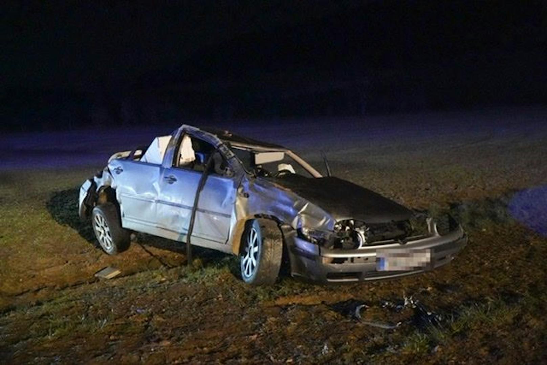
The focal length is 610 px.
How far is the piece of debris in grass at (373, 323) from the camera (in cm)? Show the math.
Edge pixels: (355, 307), (396, 328)
True span ≈ 33.0 cm
Span in the image = √((396 − 355)² + (328 − 307)²) = 46 px
Depth = focal length × true span ÷ span in the image = 610 × 33.0 ÷ 46 = 437.6 cm
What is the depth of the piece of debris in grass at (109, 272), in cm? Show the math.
Edge pixels: (95, 277), (119, 269)
True span ≈ 27.4 cm
Span in the image = √((119 − 95)² + (277 − 269)²) = 25 px
Depth = focal length × true span ÷ span in the image = 610 × 27.4 ÷ 25 = 668.6 cm
